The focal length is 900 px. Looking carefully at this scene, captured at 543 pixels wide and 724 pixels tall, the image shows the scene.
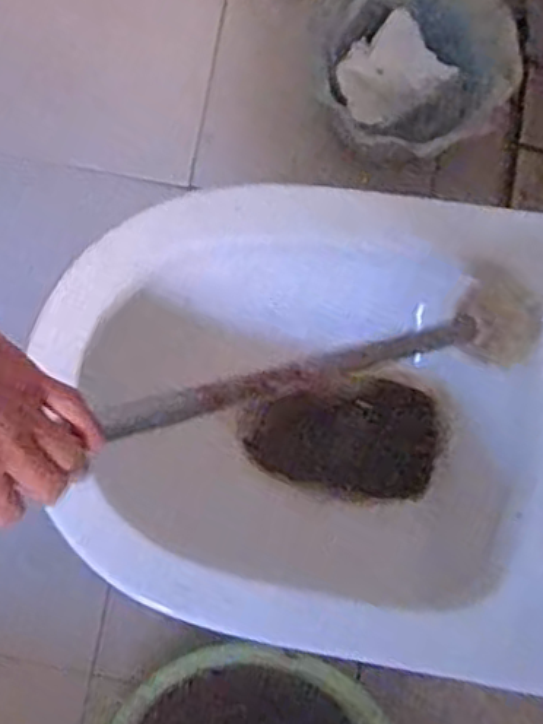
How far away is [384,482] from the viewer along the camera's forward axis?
811mm

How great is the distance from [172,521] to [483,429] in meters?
0.280

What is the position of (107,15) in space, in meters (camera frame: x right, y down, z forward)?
(-0.219, -0.457, 1.171)

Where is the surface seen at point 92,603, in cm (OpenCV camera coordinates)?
(-21.1, 28.3, 103.7)

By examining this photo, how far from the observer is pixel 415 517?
2.583 ft

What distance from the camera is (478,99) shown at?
3.311 feet

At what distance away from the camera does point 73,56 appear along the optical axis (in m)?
1.164

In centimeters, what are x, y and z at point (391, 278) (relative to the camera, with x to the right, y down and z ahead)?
(9.5, -6.8, 74.5)

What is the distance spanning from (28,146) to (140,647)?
623 mm

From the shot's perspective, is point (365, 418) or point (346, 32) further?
point (346, 32)

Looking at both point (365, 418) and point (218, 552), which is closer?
point (218, 552)

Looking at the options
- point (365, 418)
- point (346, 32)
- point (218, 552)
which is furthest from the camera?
point (346, 32)

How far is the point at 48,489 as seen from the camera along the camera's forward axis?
17.09 inches

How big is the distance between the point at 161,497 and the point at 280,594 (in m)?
0.173

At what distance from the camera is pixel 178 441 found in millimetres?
826

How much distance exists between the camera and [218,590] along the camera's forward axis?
2.147ft

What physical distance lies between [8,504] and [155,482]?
1.227ft

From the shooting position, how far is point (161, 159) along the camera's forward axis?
1.095 metres

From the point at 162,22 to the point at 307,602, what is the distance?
31.95 inches

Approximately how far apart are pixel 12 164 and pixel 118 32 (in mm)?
232

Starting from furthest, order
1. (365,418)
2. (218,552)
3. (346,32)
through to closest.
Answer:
(346,32), (365,418), (218,552)

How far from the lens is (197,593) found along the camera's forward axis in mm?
650
